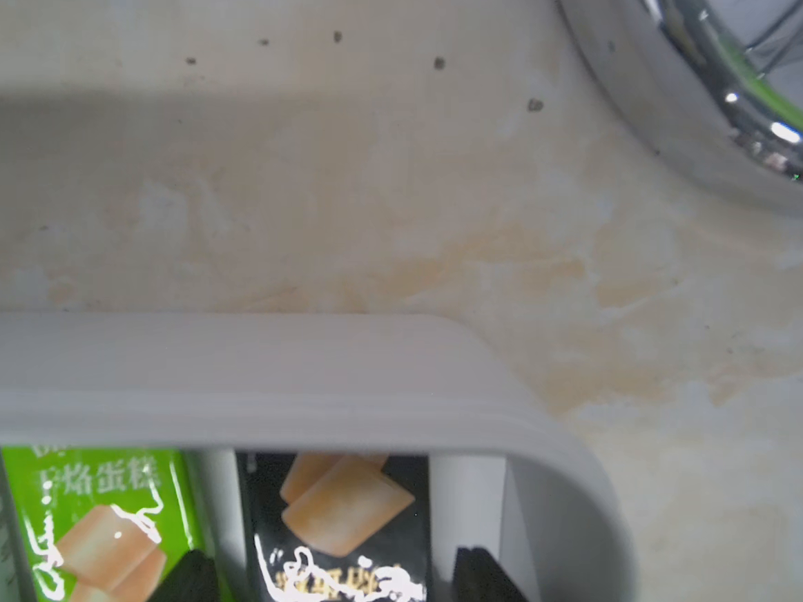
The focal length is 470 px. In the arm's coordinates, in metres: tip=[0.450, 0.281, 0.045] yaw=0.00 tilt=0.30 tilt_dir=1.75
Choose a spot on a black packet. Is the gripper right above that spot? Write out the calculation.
Black packet: at (340, 588)
Where the gripper would land: (344, 511)
Offset right in the image ≈ 0.000 m
Offset up in the image ≈ -0.018 m
Image right, in the arm's axes = (cos(yaw), sin(yaw)) = (cos(0.00), sin(0.00)) = (1.000, 0.000)
Image up, in the arm's axes = (-sin(yaw), cos(yaw)) = (0.000, 1.000)
Move = offset right × image right + offset up × image up = 0.000 × (1.000, 0.000) + (-0.018) × (0.000, 1.000) = (0.000, -0.018) m
Goal = tip + move = (0.450, 0.281) + (0.000, -0.018) = (0.450, 0.263) m
Length of the move = √(0.000² + (-0.018)²) = 0.018 m
Lined up (within 0.02 m)? 0.018 < 0.02, so yes
